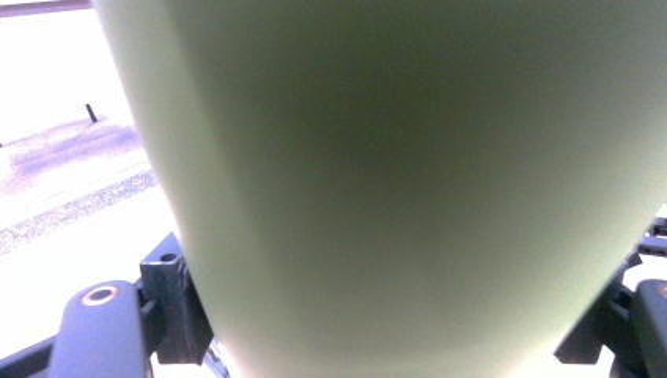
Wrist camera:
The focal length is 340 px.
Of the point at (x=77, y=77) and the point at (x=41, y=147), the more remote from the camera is the point at (x=41, y=147).
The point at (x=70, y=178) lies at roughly 1.5m from the camera.
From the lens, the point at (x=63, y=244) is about 0.3m away.
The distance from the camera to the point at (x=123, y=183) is 1.5m.
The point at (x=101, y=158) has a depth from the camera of 1.6m.
